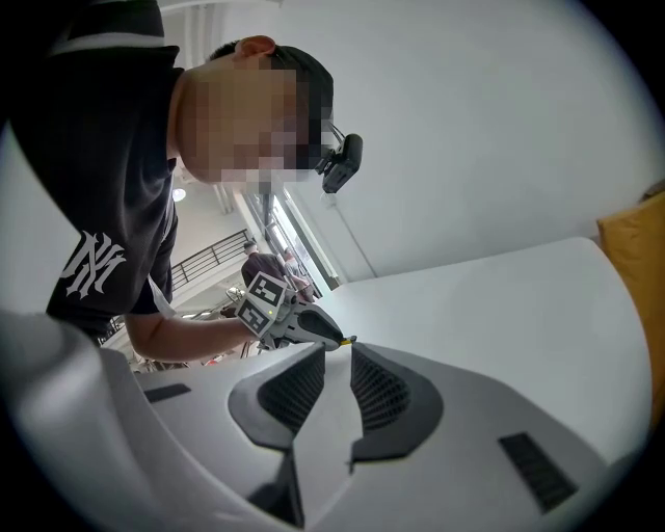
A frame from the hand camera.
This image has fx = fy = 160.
(1) Guess how far the spot at pixel (267, 237) is from the lens. (in centimetres) A rough figure will do. Reply in plain English.
Solution: Estimated at 400 centimetres.
(2) the spot at pixel (228, 203) or the spot at pixel (302, 315) nearer to camera
Reply in plain English.
Solution: The spot at pixel (302, 315), it seems.
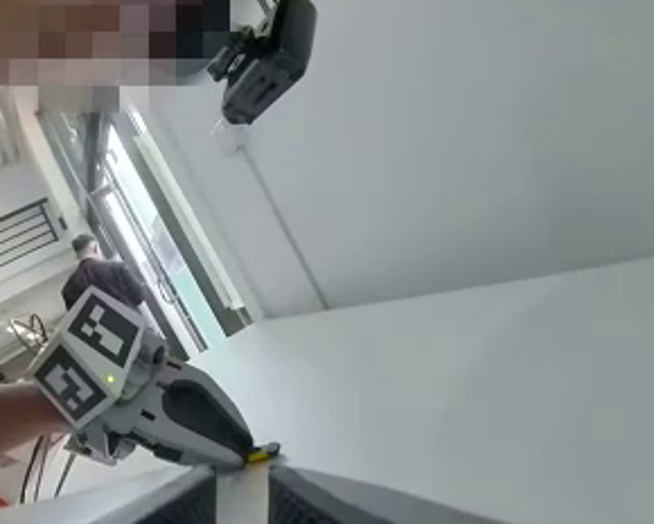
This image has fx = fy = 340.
(3) Guess how far the spot at pixel (425, 19) is from the lens. (in centimetres) A rough figure will do. Reply in plain English.
Solution: Estimated at 44 centimetres.
(4) the spot at pixel (325, 276) or the spot at pixel (506, 199) nearer to camera
Reply in plain English.
Solution: The spot at pixel (506, 199), it seems.
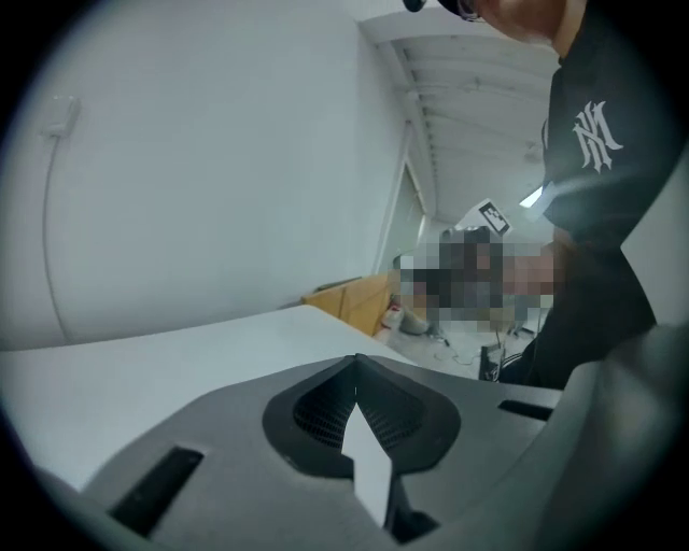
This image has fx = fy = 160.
(5) Guess how far the spot at pixel (388, 168) is from the lens. (in centimetres) A rough figure will do. Reply in plain English.
Solution: Estimated at 146 centimetres.
